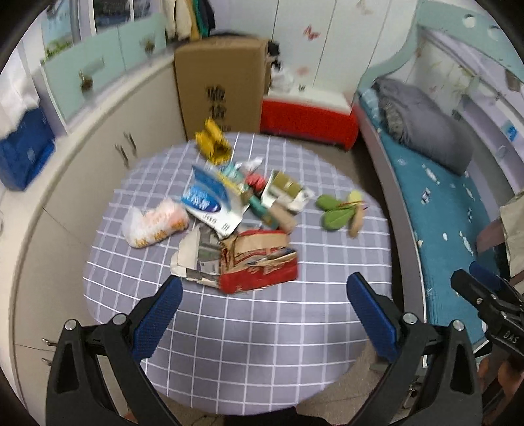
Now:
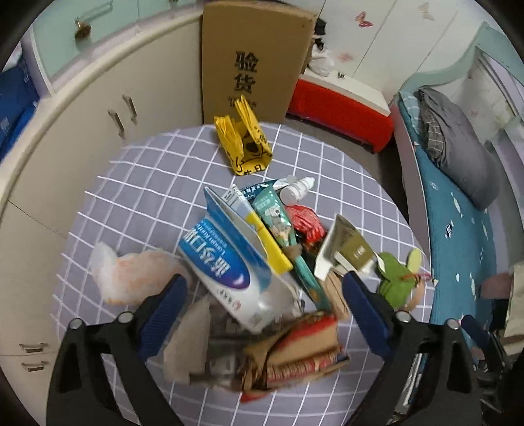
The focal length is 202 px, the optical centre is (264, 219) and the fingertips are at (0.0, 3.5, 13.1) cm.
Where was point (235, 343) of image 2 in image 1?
[218, 251]
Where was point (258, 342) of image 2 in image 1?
[228, 238]
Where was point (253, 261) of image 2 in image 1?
[223, 198]
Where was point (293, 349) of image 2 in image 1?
[251, 240]
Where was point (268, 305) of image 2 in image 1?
[232, 219]
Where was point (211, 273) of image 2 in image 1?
[199, 208]
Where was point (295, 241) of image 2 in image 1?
[248, 187]
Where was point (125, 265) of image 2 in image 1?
[149, 214]
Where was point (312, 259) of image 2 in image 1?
[260, 196]
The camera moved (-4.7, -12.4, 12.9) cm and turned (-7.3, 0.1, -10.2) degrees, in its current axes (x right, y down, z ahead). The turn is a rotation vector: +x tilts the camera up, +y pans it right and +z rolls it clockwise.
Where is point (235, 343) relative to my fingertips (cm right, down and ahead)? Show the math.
Same point in image 1: (218, 251)
Lens distortion: too large to triangulate
Depth: about 16.9 cm
Right of the camera: about -2.8 cm
Down from the camera: about 12.1 cm
Offset = (right, down, depth) - fingertips = (-2.8, 12.1, 16.9) - (0.0, 3.5, 13.1) = (-2.8, 8.6, 3.8) cm
Between the fingers? no
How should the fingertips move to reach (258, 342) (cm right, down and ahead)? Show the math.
Same point in image 1: (228, 238)
Lens distortion: too large to triangulate
Depth: about 15.2 cm
Right of the camera: about -0.5 cm
Down from the camera: about 10.8 cm
Offset = (right, down, depth) - fingertips = (-0.5, 10.8, 15.2) - (0.0, 3.5, 13.1) = (-0.5, 7.3, 2.1) cm
Between the fingers? no
